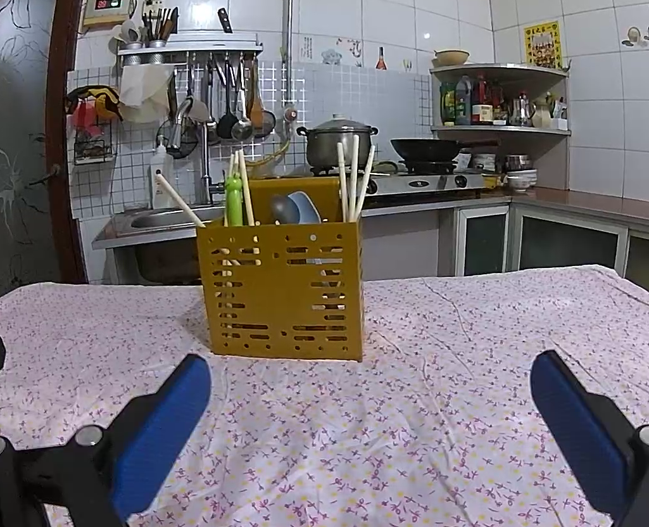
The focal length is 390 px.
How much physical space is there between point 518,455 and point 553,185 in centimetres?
203.7

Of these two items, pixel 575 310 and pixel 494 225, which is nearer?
pixel 575 310

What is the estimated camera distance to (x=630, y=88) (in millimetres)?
1266

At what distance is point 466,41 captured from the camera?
1.90 m

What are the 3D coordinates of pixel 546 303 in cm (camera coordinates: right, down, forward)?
(27.0, 5.3, 42.2)

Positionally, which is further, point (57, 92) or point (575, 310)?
point (57, 92)

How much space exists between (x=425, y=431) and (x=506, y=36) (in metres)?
2.40

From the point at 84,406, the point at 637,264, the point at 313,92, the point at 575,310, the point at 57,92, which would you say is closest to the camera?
the point at 84,406

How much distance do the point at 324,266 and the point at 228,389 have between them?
13.6 centimetres

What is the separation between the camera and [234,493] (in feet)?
0.66

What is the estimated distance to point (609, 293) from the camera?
42.7cm

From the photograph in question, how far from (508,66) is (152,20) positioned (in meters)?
1.63

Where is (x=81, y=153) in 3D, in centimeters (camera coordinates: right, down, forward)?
(-87.0, -36.5, 114.3)

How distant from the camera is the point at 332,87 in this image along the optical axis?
5.427ft

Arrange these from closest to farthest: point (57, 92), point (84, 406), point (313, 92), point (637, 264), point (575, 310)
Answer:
point (84, 406), point (575, 310), point (637, 264), point (57, 92), point (313, 92)

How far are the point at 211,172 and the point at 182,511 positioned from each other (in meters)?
1.44

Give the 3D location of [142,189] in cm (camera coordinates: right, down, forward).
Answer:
(-74.0, -28.4, 143.6)

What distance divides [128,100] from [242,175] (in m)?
1.08

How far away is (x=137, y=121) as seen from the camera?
4.037ft

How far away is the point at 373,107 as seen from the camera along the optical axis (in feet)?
5.79

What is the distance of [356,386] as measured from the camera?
313mm

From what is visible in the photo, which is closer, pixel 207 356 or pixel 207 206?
pixel 207 356

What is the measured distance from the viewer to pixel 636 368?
0.852 ft
